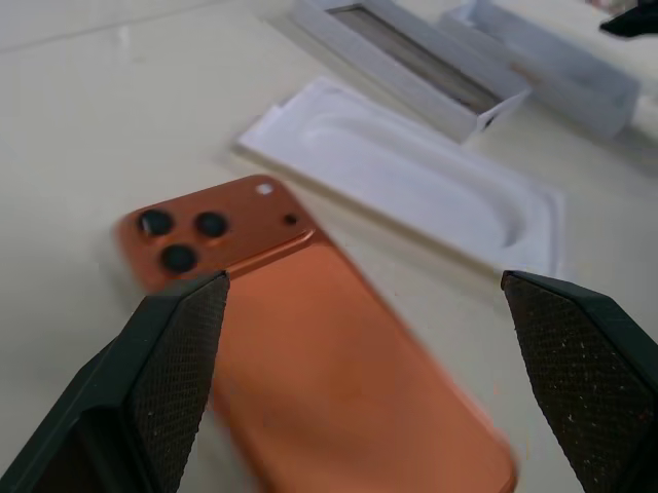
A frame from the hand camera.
closer to camera: the surface at column 149, row 369 or the surface at column 218, row 293?
Answer:
the surface at column 149, row 369
So how far is the surface at column 298, row 148 from the surface at column 149, row 369?
Answer:
about 17.7cm
Please compute the straight-line distance between the surface at column 377, row 76 and the surface at column 218, row 293.
Answer:
about 24.3cm
What depth does the camera see the surface at column 377, row 76 at?
Answer:
about 29.1cm
